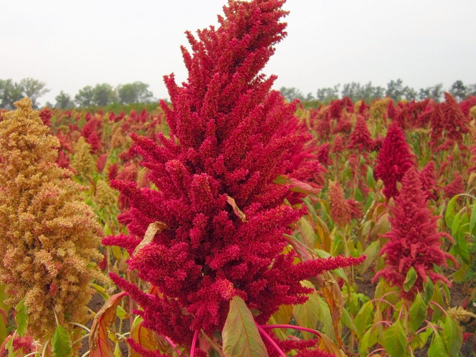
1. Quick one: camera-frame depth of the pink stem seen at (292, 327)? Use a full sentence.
In camera coordinates, the pink stem seen at (292, 327) has a depth of 658 mm.
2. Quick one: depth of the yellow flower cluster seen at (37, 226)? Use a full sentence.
In camera coordinates, the yellow flower cluster seen at (37, 226) has a depth of 745 mm.
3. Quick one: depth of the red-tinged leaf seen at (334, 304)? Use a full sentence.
In camera coordinates, the red-tinged leaf seen at (334, 304) has a depth of 714 mm.
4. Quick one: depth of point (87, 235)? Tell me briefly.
In camera coordinates, point (87, 235) has a depth of 794 mm.
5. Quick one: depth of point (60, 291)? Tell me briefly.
In camera coordinates, point (60, 291) has a depth of 771 mm.
